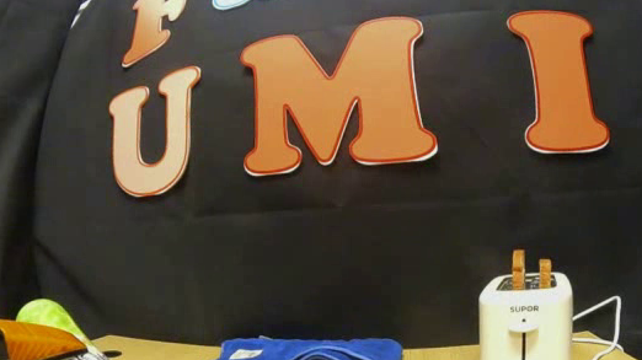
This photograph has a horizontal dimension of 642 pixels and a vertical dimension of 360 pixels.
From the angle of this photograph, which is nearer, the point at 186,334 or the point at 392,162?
the point at 392,162

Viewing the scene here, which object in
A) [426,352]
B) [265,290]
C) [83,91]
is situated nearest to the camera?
[426,352]

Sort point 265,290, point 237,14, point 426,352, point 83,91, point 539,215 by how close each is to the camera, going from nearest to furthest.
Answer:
point 539,215
point 426,352
point 265,290
point 237,14
point 83,91

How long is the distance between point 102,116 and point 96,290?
523 millimetres

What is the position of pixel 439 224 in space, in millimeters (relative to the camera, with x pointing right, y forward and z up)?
(196, 624, -81)

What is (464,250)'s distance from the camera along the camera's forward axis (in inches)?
23.97

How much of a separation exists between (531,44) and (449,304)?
0.537 meters

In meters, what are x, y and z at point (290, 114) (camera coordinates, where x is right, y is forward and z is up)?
(-0.058, 0.737, 0.141)

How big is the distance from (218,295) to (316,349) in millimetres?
286

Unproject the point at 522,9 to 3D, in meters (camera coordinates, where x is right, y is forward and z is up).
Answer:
(0.347, 0.581, 0.366)

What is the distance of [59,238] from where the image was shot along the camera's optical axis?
3.031 ft

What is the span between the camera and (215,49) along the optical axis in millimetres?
840

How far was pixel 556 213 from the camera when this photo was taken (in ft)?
1.804

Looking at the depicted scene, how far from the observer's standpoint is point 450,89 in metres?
0.625

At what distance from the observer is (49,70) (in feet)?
3.544

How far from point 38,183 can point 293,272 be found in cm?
89.8

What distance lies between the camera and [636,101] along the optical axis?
0.485 meters

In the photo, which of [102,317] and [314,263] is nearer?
[314,263]

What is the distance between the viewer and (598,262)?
516 mm

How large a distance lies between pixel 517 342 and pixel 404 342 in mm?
305

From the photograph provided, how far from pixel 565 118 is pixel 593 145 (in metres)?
0.069

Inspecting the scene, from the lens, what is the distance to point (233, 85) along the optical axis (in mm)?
800

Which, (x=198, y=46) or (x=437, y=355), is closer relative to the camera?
(x=437, y=355)
